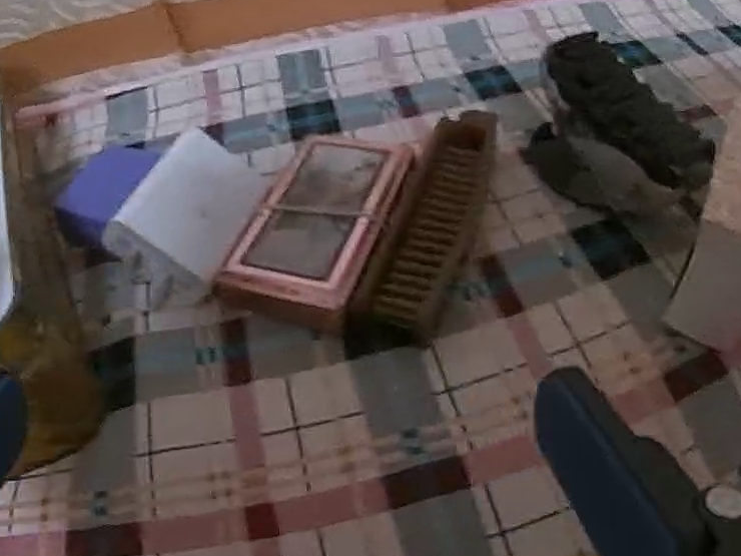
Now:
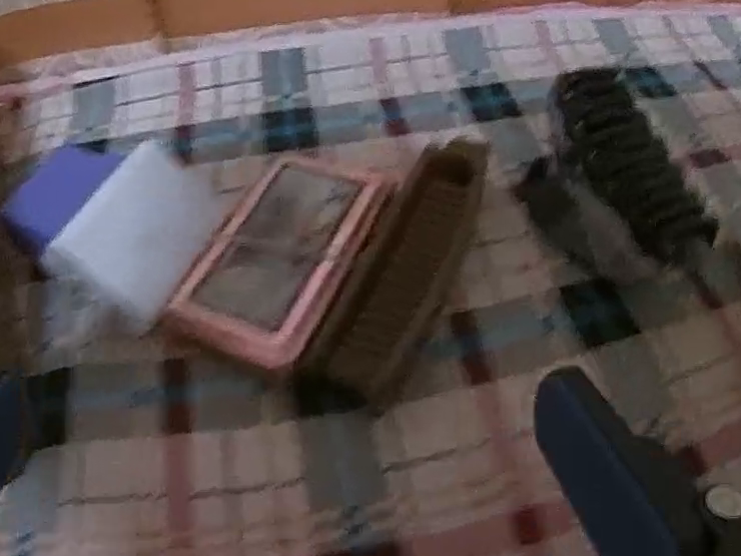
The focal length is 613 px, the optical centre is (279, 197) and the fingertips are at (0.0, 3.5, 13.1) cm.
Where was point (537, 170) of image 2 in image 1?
[541, 134]
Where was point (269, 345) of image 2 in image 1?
[320, 292]
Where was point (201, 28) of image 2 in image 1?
[218, 41]
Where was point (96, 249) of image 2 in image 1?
[151, 226]
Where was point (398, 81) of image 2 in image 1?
[406, 72]
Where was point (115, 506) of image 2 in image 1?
[187, 454]
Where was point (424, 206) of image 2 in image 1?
[443, 170]
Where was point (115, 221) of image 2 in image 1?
[167, 200]
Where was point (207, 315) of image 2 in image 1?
[261, 273]
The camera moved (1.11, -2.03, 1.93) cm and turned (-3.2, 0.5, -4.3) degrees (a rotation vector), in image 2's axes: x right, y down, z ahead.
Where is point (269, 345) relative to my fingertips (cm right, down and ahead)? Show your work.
Match in image 1: (320, 292)
Lens distortion: small
Without the rotation = (320, 292) rotated by (3.2, -0.5, 4.3) degrees = (308, 260)
Parallax in y = 260 − 345 = -85 px
Pixels from centre = 260 − 197 = 63 px
Depth = (focal length × move down − pixels from centre × move ahead) / parallax = (613 × (-2.03) − 63 × 1.93) / (-85) = (-1244.39 − 121.59) / (-85) = -1365.98 / (-85) = 16.1 cm
Right of the camera = (x − centre x) × depth / focal length = (269 − 279) × 16.1 / 613 = -0.3 cm
Down from the camera = (y − centre y) × depth / focal length = (345 − 197) × 16.1 / 613 = 3.9 cm
From the fingertips = (right, down, depth) − fingertips = (-0.3, 3.9, 16.1) − (0.0, 3.5, 13.1) = (-0.3, 0.4, 3.0) cm
Is that point where the fingertips would close? no
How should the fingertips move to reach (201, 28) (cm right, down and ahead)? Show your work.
Match in image 1: (218, 41)
Lens distortion: small
Without the rotation = (218, 41) rotated by (3.2, -0.5, 4.3) degrees = (225, -1)
Parallax in y = -1 − 28 = -29 px
Pixels from centre = -1 − 197 = -198 px
Depth = (focal length × move down − pixels from centre × move ahead) / parallax = (613 × (-2.03) − (-198) × 1.93) / (-29) = (-1244.39 − (-382.14)) / (-29) = -862.25 / (-29) = 29.7 cm
Right of the camera ≈ -3.9 cm
Down from the camera ≈ -8.4 cm
From the fingertips = (right, down, depth) − fingertips = (-3.9, -8.4, 29.7) − (0.0, 3.5, 13.1) = (-3.9, -11.9, 16.6) cm
Is that point where the fingertips would close? no
